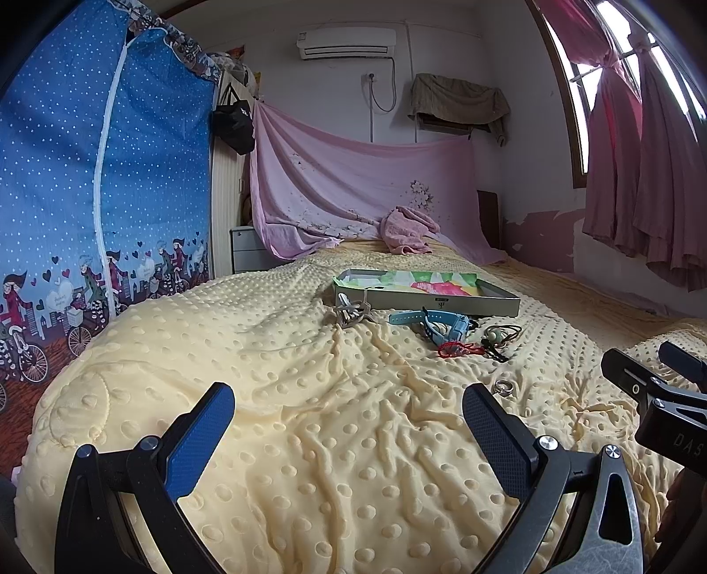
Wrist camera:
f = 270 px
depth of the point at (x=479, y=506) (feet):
0.4
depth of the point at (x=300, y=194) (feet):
5.4
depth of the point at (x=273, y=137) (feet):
5.4
